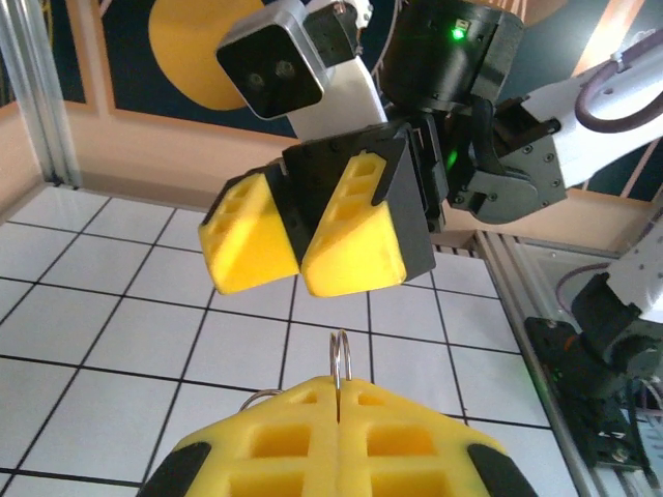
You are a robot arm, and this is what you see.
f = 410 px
What's the camera depth reading for point <531, 100>?
Around 11.1 inches.

How far do you reckon point <607, 36> is from point <531, 100>?
Around 15.8 inches.

What's the range from the camera to point <576, 120>?
Around 9.9 inches.

Tell me which of point <497, 448> and point <607, 36> is more distant from the lens.
Point <607, 36>.

